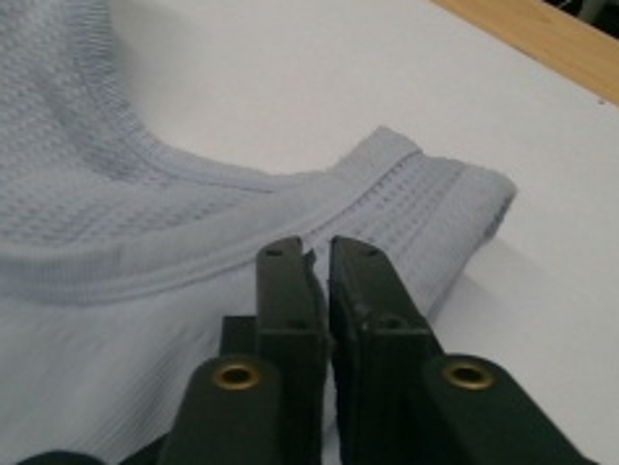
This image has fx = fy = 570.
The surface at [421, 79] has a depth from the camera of 0.240 meters.
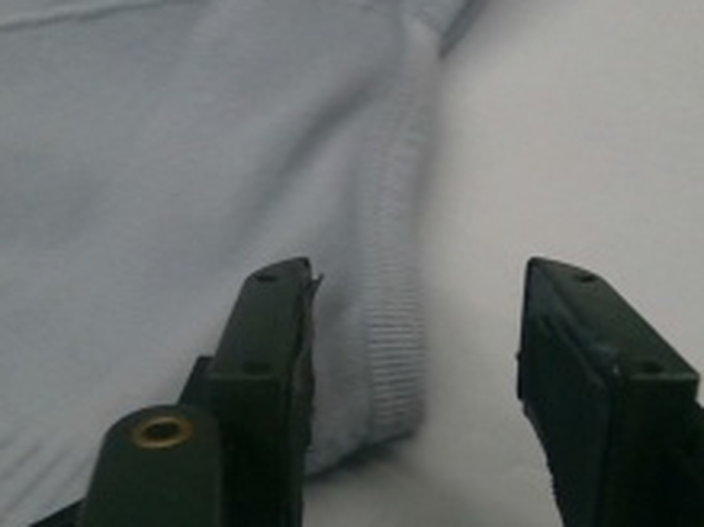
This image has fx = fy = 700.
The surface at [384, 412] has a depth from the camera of 0.118 meters.
